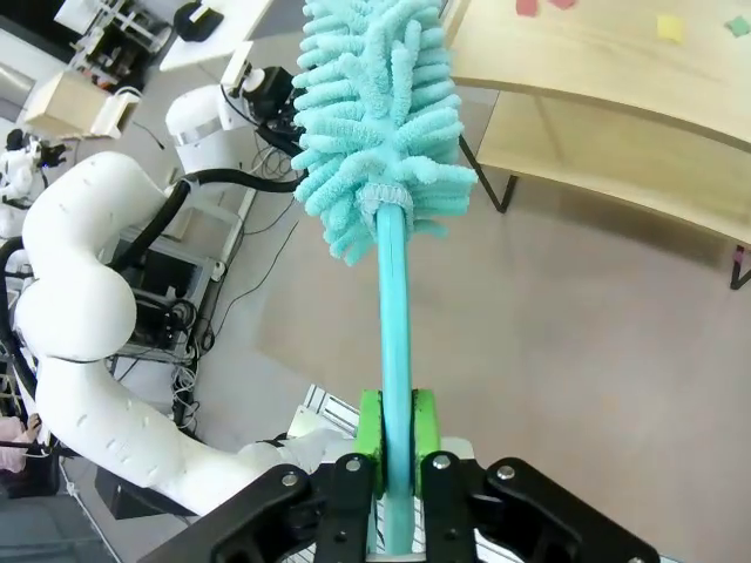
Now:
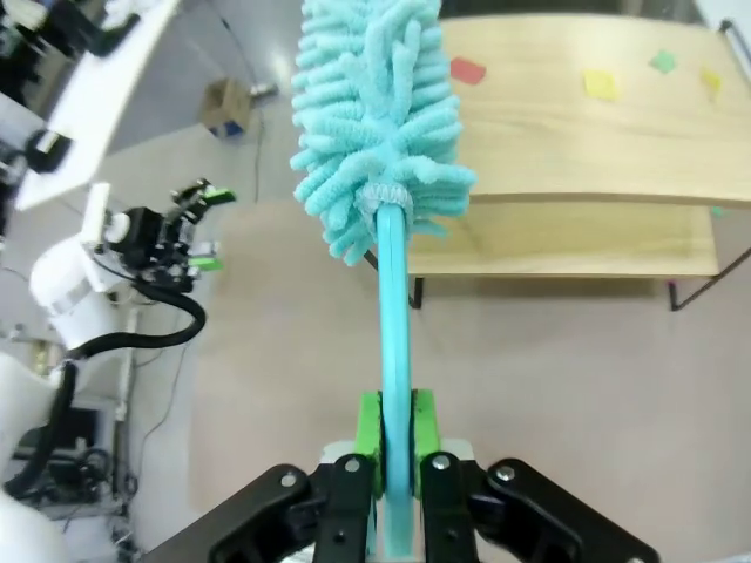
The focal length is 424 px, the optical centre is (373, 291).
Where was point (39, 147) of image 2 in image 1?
[189, 17]
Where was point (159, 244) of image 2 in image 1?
[287, 100]
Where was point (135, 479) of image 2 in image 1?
[213, 336]
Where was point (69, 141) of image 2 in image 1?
[219, 16]
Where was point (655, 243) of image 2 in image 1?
[720, 200]
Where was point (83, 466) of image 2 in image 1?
[167, 313]
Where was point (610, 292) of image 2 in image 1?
[680, 248]
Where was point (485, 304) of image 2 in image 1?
[563, 224]
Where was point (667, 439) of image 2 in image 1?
[692, 408]
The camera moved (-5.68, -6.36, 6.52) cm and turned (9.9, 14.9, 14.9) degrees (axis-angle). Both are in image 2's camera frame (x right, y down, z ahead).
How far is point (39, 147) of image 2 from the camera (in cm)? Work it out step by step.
Match in image 1: (189, 17)
Lens distortion: too large to triangulate
Estimated depth: about 104.9 cm
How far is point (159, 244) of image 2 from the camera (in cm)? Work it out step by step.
Match in image 1: (287, 100)
Lens distortion: too large to triangulate
Estimated depth: about 49.3 cm
